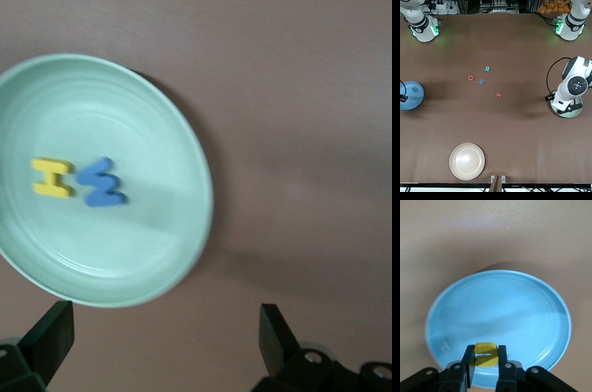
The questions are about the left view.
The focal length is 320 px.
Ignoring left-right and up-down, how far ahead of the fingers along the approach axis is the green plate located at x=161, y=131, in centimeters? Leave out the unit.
8.2
